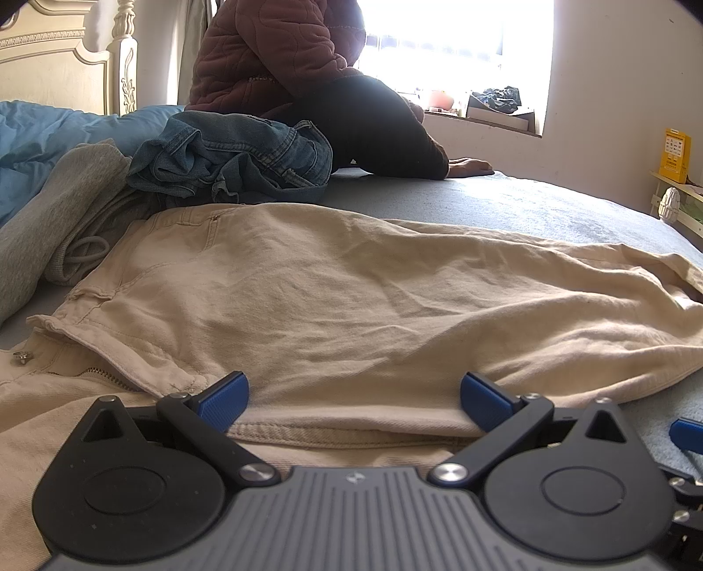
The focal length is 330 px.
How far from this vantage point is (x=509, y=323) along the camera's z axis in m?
0.17

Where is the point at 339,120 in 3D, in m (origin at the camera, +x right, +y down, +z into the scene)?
(-0.023, -0.315, 0.499)

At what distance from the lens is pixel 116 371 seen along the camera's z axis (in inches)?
5.59

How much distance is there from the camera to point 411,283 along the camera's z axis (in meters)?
0.21

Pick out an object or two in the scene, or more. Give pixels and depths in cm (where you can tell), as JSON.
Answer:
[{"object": "beige trousers", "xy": [352, 290], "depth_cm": 20.7}, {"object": "window", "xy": [457, 38]}, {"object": "bed", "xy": [549, 205], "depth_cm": 47.7}]

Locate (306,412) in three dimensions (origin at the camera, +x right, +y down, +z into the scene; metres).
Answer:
(-0.021, 0.048, 0.138)

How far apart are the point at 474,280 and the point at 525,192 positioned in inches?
19.08

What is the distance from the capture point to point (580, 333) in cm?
15.1

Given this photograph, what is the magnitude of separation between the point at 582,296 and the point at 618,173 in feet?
6.03

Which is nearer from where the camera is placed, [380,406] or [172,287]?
[380,406]

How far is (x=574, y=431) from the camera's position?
69 millimetres

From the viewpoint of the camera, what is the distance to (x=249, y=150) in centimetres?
35.1

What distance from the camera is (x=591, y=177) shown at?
1297 mm

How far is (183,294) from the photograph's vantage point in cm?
19.2

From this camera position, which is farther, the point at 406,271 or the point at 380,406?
the point at 406,271

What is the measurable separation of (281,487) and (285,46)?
0.63 metres

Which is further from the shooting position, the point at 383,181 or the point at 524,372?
the point at 383,181

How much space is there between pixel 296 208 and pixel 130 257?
15.5 centimetres
